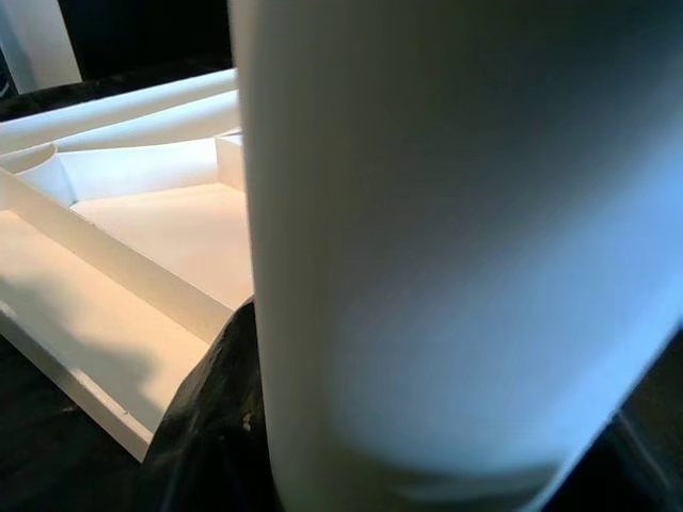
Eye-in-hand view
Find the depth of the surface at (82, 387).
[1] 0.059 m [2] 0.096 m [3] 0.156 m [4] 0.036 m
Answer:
3
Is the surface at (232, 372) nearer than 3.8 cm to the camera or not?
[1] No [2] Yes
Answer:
1
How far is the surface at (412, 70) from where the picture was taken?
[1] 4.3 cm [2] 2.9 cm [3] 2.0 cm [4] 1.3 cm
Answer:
1
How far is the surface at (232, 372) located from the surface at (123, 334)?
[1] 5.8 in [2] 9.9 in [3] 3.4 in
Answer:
1
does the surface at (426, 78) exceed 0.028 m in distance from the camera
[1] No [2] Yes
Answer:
2
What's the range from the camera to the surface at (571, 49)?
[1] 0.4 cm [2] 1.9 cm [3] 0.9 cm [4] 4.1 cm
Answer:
4
